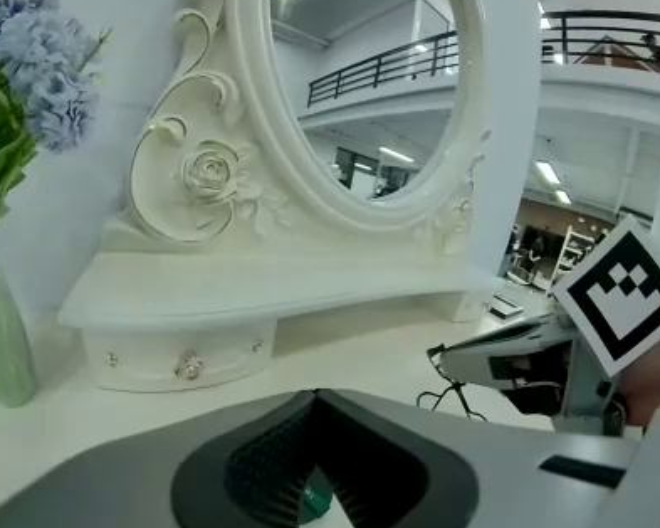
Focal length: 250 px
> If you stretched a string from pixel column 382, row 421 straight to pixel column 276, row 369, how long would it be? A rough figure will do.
About 0.21 meters.
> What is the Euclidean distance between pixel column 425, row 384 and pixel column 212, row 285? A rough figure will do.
roughly 0.27 meters
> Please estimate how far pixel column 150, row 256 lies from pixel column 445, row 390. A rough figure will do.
~0.37 meters
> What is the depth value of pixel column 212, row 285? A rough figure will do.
Roughly 0.22 meters.
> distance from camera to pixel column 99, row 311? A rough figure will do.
Pixel column 99, row 311 sits about 0.14 meters away.
